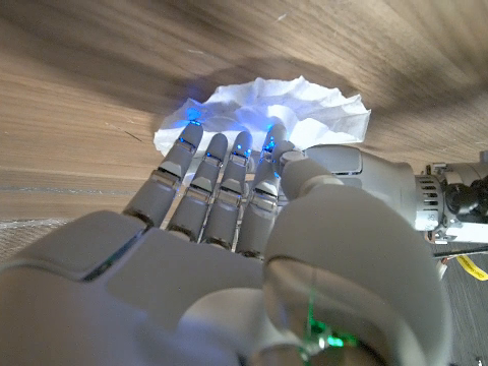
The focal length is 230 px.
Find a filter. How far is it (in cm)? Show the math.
Position in the image: (312, 107)
Endpoints: (165, 118), (367, 109)
Span in the image = √((367 - 165)² + (118 - 109)²) = 202 px
Physical span ≈ 15.0 cm
Depth = focal length × physical span / span in the image = 230 × 15.0 / 202 = 17.1 cm
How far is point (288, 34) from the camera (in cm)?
11.9
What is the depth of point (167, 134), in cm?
17.8
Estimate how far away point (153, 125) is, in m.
0.19
